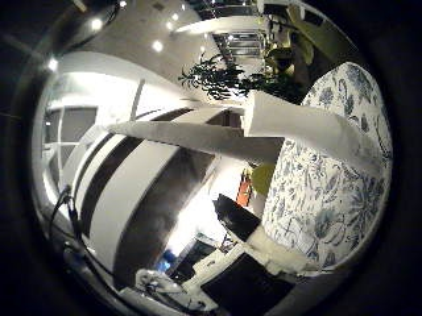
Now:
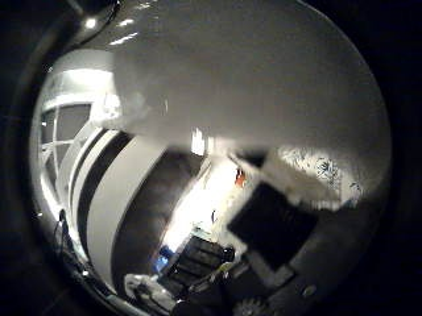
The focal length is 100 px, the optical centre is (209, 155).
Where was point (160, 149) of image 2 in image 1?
[168, 153]
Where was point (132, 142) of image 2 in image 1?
[140, 146]
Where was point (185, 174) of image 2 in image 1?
[191, 179]
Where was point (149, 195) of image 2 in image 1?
[156, 198]
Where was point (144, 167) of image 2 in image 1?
[153, 170]
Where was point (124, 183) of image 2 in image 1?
[132, 185]
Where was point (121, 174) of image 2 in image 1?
[130, 176]
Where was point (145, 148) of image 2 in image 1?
[154, 152]
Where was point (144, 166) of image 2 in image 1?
[153, 169]
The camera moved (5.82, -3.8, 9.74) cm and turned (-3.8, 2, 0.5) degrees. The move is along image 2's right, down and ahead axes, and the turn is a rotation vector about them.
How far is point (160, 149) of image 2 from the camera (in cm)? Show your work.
Match in image 1: (168, 153)
Lens distortion: small
Without the rotation = (168, 153) rotated by (3.8, -2, -0.5) degrees = (164, 147)
Disparity in x = 164 − 160 = 4 px, too small to triangulate
Depth ≈ 195.8 cm
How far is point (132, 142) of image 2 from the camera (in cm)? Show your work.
Match in image 1: (140, 146)
Lens distortion: too large to triangulate
Depth ≈ 221.3 cm
